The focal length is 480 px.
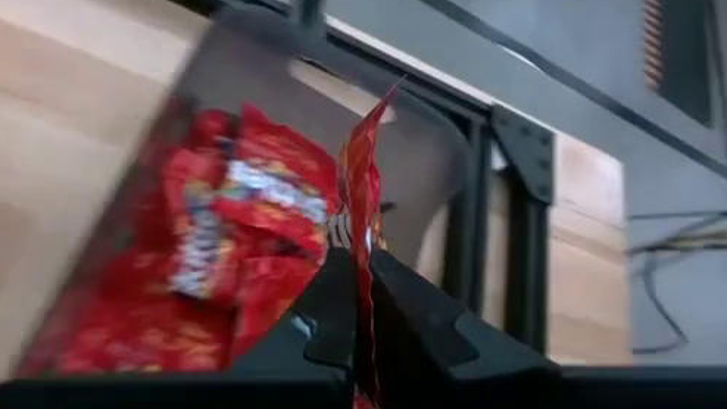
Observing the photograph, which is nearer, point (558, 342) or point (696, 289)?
point (558, 342)

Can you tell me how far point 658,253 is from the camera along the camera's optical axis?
1.942 meters

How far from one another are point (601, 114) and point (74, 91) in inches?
84.25

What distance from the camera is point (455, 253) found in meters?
0.304

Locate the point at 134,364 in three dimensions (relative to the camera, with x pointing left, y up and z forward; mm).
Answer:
(84, -58, 170)

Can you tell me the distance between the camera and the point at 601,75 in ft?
6.899

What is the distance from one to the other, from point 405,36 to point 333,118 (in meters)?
1.441

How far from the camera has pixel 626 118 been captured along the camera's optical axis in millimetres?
2111

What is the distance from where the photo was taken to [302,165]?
9.87 inches

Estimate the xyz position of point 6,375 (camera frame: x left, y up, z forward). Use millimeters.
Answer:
(151, -73, 192)

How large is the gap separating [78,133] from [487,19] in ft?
6.009

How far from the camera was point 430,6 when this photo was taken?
1.694 meters

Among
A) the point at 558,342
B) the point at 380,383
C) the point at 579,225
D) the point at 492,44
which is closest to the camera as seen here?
the point at 380,383

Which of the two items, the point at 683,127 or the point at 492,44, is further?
the point at 683,127

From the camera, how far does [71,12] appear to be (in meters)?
0.240

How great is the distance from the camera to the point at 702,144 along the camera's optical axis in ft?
7.759

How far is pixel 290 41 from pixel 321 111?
0.045 meters
